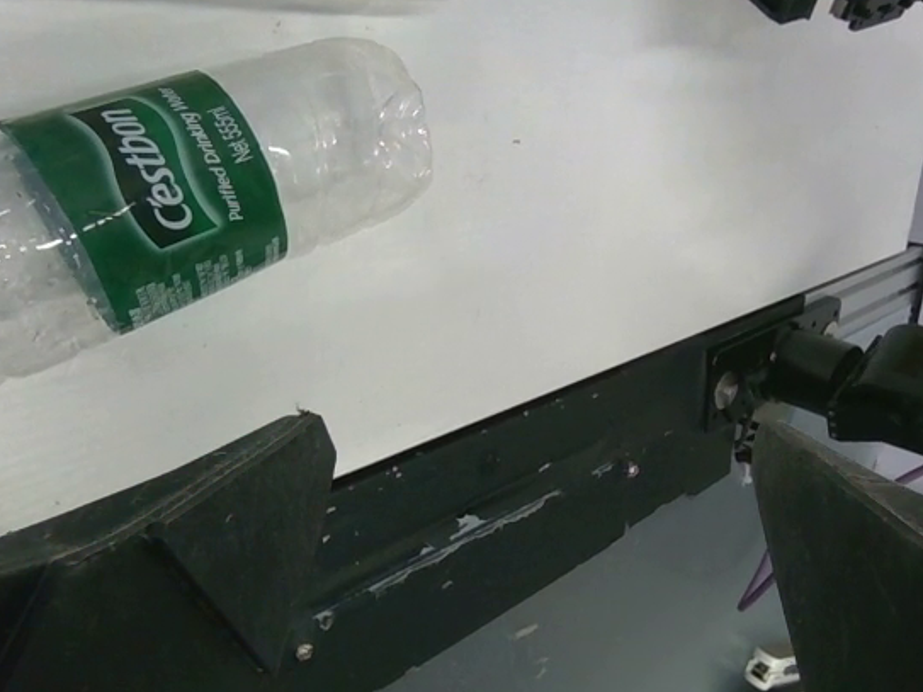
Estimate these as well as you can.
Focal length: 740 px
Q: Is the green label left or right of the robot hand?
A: Left
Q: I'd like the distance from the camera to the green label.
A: Approx. 200 millimetres
